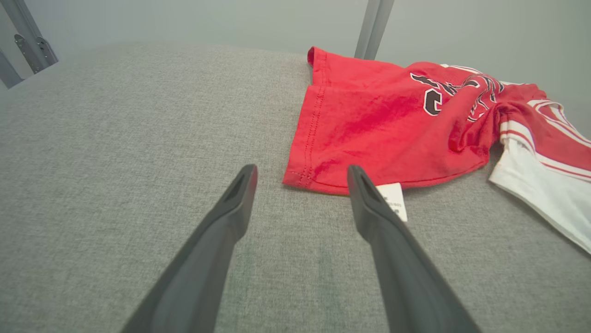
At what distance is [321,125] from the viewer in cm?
19.9

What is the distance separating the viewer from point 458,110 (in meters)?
0.202

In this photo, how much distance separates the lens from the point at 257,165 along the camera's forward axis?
0.176 meters

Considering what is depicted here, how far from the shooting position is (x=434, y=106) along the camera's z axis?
0.757 ft

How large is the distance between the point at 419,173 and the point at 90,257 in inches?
8.57

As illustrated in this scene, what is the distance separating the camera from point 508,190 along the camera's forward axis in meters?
0.183

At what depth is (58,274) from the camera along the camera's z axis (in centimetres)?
11.3

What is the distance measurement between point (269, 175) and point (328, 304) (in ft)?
0.298

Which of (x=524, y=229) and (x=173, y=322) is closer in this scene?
(x=173, y=322)

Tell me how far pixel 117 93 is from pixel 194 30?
0.475m

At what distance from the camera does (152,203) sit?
145 millimetres

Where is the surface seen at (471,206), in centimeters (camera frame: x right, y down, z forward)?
(13.6, 3.6, 17.2)

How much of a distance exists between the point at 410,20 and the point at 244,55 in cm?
47.6

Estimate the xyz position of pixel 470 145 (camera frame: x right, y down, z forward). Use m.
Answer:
(0.159, -0.013, 0.203)

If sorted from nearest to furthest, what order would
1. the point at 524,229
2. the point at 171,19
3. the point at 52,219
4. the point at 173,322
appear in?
the point at 173,322 < the point at 52,219 < the point at 524,229 < the point at 171,19

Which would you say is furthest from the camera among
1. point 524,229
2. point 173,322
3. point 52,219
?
point 524,229

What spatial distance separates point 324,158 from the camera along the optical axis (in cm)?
17.4

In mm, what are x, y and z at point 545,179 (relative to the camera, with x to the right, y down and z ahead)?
(211, 17, 182)

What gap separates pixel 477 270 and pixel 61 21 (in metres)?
0.970

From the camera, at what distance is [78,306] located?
0.349 ft

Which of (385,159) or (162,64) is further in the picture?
(162,64)

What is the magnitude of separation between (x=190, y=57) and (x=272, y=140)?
196 millimetres

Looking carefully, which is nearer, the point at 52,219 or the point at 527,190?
the point at 52,219
